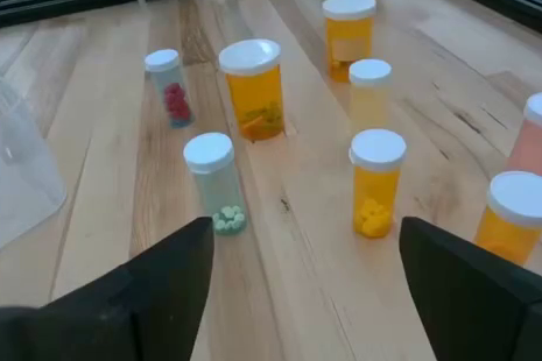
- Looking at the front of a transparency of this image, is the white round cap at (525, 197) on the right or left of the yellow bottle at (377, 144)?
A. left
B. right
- B
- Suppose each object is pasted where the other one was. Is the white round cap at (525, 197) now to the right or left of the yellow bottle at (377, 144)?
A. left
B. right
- A
